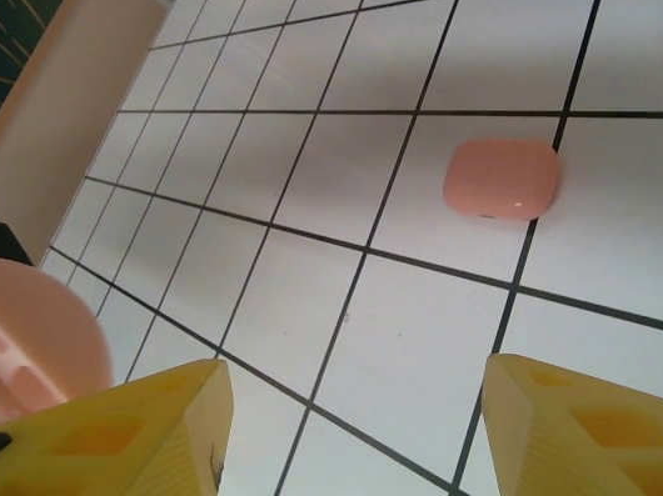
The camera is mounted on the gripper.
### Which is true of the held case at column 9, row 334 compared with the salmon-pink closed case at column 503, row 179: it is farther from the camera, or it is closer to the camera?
closer

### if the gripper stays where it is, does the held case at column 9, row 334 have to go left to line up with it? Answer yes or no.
no

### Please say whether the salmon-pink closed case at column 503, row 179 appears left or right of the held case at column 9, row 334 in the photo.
right

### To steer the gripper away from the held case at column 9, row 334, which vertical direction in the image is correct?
down

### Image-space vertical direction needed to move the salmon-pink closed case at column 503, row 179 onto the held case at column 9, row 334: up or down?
down

